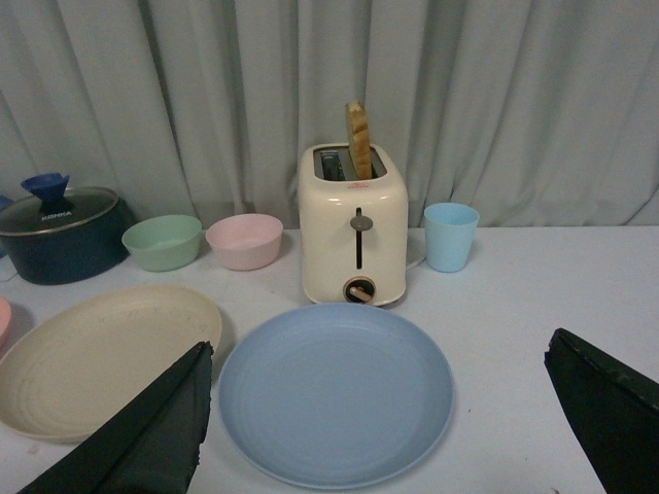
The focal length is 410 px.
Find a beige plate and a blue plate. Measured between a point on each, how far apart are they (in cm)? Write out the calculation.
Beige plate: at (72, 373), depth ≈ 43.9 cm
Blue plate: at (337, 390), depth ≈ 41.1 cm
Gap in the image plane ≈ 28.6 cm
Depth gap = 43.9 - 41.1 = 2.8 cm
Total distance = √(gap in the image plane² + depth gap²) = √(28.6² + 2.8²) = 28.7 cm
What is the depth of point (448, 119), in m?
0.599
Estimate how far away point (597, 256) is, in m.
0.624
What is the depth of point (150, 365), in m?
0.448
